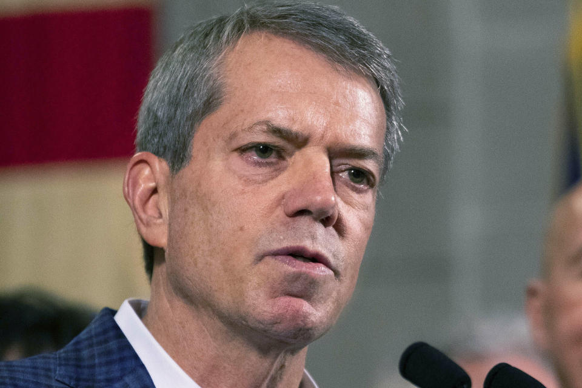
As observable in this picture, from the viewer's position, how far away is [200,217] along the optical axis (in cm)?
388

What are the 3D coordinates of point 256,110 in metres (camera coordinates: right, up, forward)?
(-0.09, 0.21, 3.93)

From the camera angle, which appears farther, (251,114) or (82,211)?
(82,211)

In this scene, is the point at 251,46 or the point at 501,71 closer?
the point at 251,46

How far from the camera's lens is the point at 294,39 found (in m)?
4.16

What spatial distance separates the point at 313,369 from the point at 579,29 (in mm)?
2795

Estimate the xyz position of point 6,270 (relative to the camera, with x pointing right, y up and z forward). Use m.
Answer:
(-1.91, -0.52, 10.47)

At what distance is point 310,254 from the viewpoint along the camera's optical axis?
3.76 metres

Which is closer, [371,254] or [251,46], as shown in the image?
[251,46]

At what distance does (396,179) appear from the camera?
10.4 m

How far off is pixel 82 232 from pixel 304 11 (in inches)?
250

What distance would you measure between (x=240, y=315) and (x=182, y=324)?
0.31 m

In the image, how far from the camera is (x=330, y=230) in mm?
3904

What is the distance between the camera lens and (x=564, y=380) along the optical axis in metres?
4.89

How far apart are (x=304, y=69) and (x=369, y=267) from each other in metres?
6.27

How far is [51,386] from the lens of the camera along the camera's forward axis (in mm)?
3572

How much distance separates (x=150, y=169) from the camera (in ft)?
14.0

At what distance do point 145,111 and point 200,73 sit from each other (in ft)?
1.11

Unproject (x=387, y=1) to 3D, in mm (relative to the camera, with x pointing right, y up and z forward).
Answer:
(655, 1304, 10531)

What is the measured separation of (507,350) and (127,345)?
4074mm

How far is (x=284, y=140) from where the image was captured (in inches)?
153
